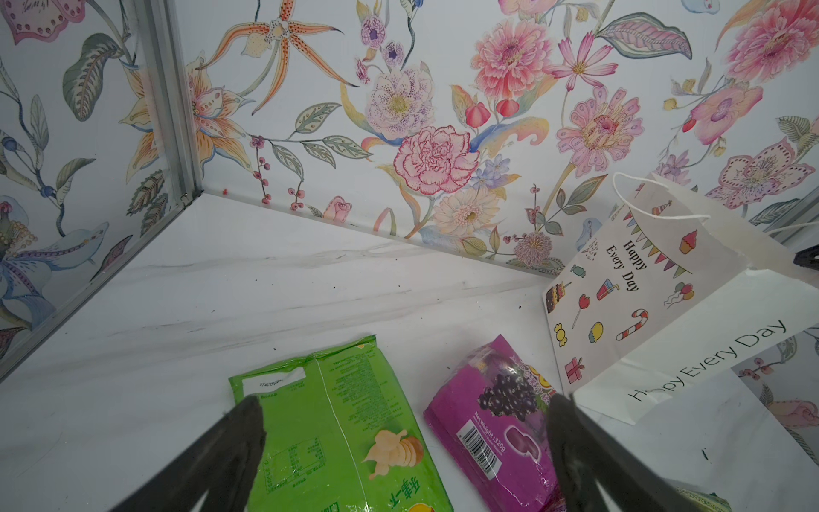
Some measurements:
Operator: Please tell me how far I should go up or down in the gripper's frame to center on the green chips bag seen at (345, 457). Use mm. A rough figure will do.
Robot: 204 down
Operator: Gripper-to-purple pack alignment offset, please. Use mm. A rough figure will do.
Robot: 85 to the right and 201 down
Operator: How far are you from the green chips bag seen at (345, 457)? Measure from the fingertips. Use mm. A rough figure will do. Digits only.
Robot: 234
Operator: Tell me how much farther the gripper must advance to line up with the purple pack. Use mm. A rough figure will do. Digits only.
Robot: 139
